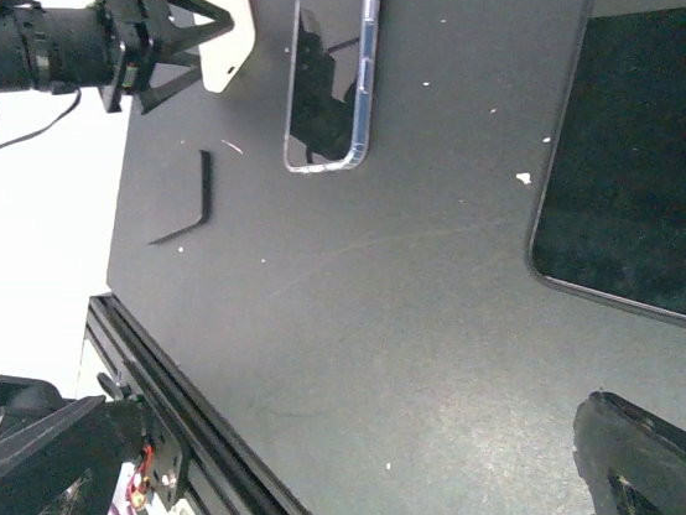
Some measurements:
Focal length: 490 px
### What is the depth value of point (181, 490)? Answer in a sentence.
Relative to the camera, point (181, 490) sits at a depth of 17.2 in.

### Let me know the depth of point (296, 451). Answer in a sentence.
The range from the camera to point (296, 451) is 12.6 in.

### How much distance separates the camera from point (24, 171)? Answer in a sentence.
Point (24, 171) sits 25.1 in from the camera.

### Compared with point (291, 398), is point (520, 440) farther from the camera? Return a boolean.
False

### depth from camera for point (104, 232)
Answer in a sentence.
Point (104, 232) lies at roughly 28.4 in from the camera.

